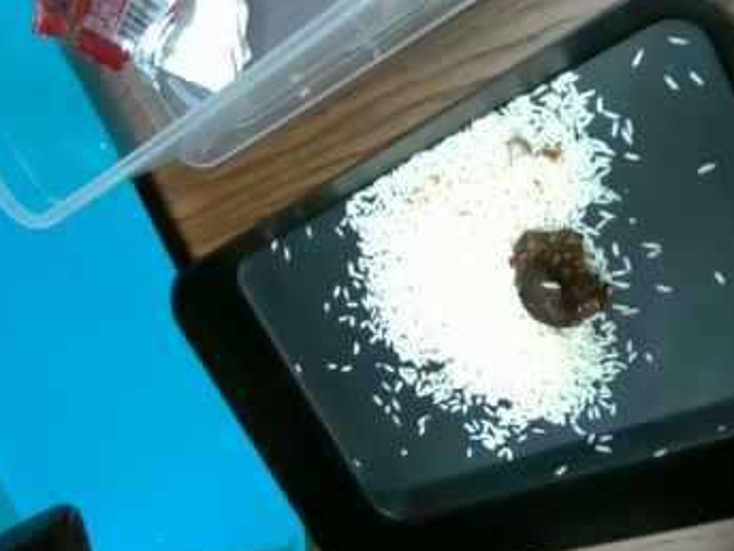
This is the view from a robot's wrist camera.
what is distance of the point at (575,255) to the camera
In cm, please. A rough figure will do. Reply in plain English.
Looking through the camera, the point at (575,255) is about 28 cm away.
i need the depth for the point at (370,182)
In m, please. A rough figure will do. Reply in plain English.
The point at (370,182) has a depth from the camera of 0.31 m.
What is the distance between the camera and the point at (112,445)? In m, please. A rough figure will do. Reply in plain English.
The range from the camera to the point at (112,445) is 0.47 m.
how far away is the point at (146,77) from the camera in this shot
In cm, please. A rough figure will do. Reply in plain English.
The z-distance from the camera to the point at (146,77) is 33 cm.
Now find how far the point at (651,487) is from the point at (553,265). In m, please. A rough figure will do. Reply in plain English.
A straight line from the point at (553,265) to the point at (651,487) would be 0.11 m long.
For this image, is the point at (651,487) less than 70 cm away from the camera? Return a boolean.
True
